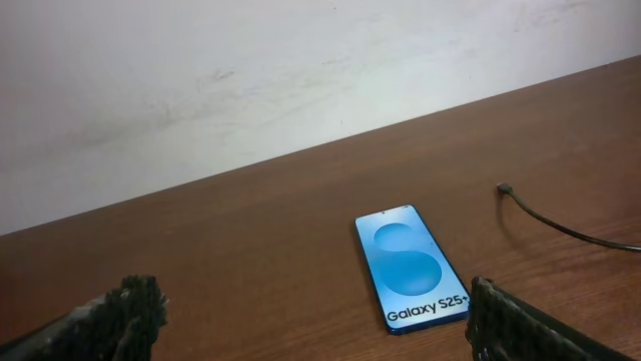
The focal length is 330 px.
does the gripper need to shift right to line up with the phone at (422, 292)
Yes
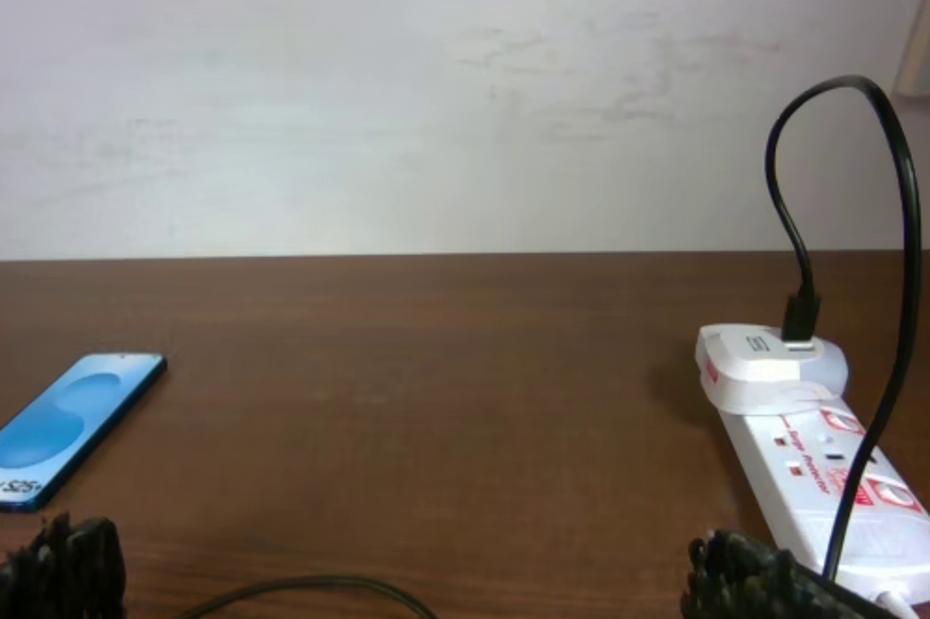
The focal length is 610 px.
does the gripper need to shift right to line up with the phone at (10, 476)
No
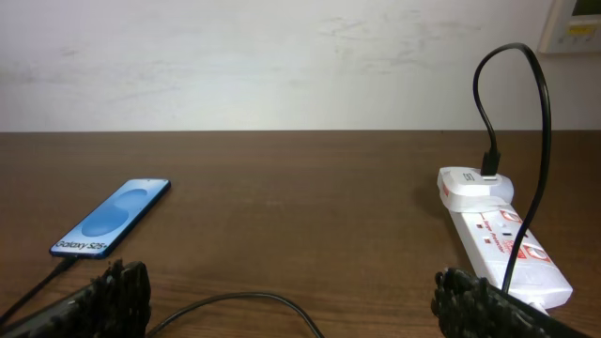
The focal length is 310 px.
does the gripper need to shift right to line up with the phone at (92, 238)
No
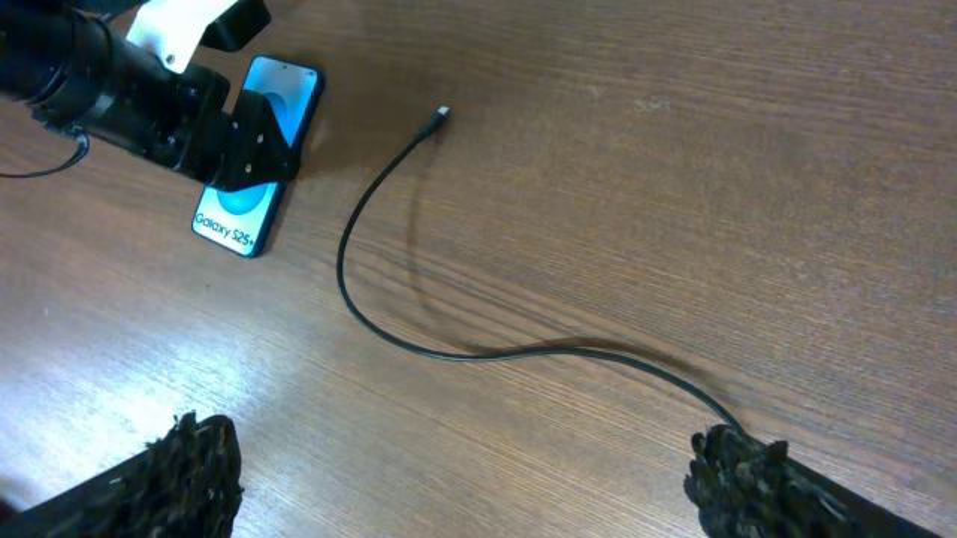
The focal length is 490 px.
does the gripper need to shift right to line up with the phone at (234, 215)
No
